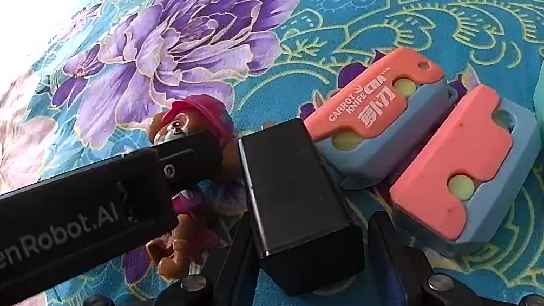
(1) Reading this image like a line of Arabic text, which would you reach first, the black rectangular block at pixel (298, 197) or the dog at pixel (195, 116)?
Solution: the black rectangular block
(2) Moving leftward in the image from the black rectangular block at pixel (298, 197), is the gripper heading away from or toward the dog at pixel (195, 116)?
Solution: toward
